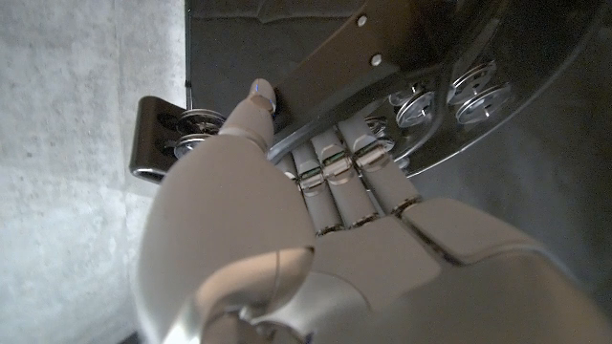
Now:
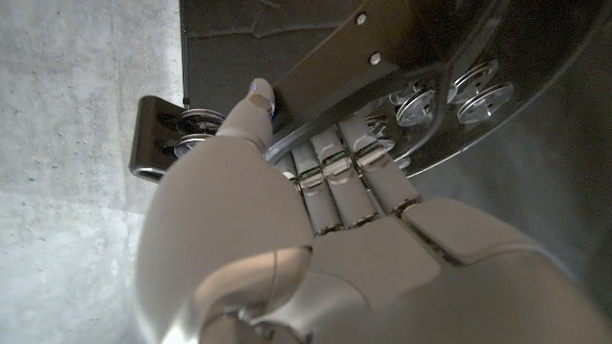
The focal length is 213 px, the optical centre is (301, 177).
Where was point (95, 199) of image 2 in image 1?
[93, 178]
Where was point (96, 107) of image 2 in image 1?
[95, 85]
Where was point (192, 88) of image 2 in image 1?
[195, 71]
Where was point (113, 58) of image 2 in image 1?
[113, 35]
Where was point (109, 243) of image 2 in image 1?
[107, 221]
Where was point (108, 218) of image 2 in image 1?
[106, 197]
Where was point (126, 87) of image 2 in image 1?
[127, 66]
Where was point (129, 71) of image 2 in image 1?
[130, 49]
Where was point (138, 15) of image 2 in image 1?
out of view
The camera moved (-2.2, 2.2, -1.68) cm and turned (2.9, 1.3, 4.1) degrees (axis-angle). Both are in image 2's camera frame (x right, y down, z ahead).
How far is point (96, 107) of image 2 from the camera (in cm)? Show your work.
In image 1: (95, 85)
Lens distortion: small, but non-square pixels can throw off triangulation
Depth: about 72.0 cm
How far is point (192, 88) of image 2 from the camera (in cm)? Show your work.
In image 1: (195, 71)
Lens distortion: small, but non-square pixels can throw off triangulation
Depth: about 85.8 cm
